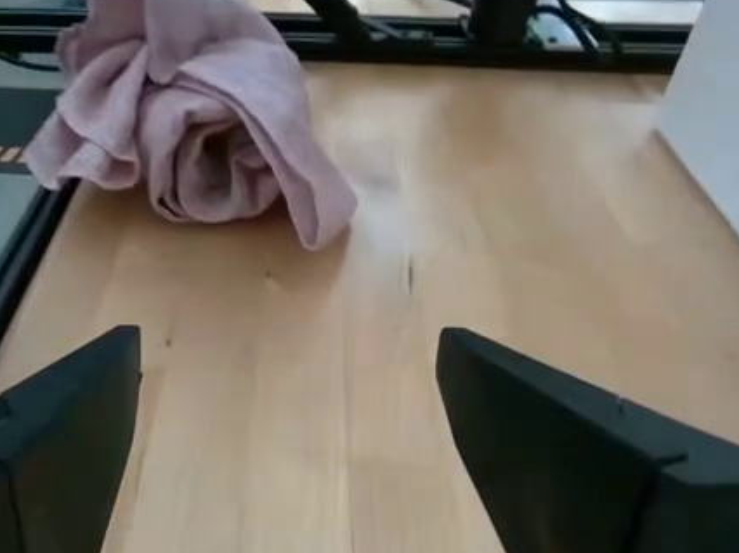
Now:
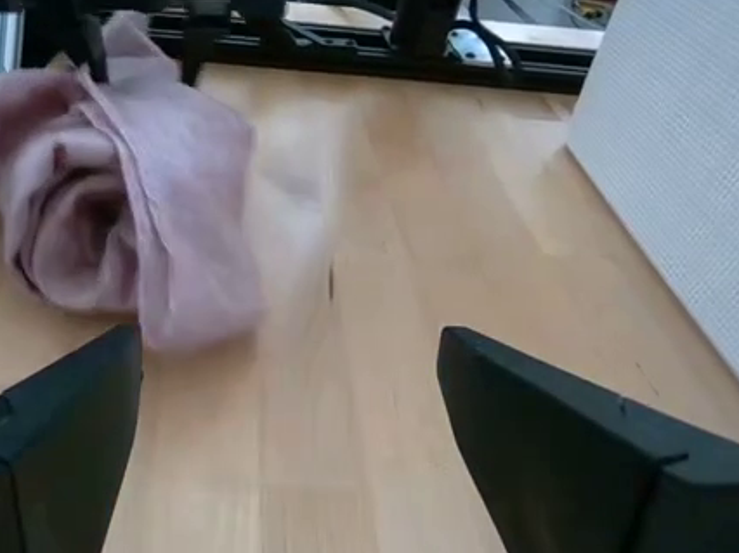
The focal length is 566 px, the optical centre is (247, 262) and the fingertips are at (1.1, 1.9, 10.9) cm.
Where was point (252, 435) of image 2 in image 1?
[340, 410]
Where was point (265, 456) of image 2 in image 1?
[352, 429]
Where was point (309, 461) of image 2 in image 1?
[393, 437]
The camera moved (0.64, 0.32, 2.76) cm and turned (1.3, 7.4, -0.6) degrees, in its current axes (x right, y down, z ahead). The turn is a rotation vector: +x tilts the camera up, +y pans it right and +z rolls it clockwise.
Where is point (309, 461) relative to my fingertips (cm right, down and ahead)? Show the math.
Match in image 1: (393, 437)
Lens distortion: small
Without the rotation = (393, 437) rotated by (-1.3, -7.4, 0.6) degrees = (316, 448)
Shift in y = 448 - 461 = -13 px
Pixels from centre = 448 - 262 = 186 px
Depth = (focal length × move down - pixels from centre × move ahead) / shift = (566 × 0.32 - 186 × 2.76) / (-13) = (181.12 - 513.36) / (-13) = -332.24 / (-13) = 25.6 cm
Right of the camera = (x - centre x) × depth / focal length = (309 - 247) × 25.6 / 566 = 2.8 cm
Down from the camera = (y - centre y) × depth / focal length = (461 - 262) × 25.6 / 566 = 9.0 cm
From the fingertips = (right, down, depth) - fingertips = (2.8, 9.0, 25.6) - (1.1, 1.9, 10.9) = (1.7, 7.1, 14.7) cm
Is that point where the fingertips would close? no
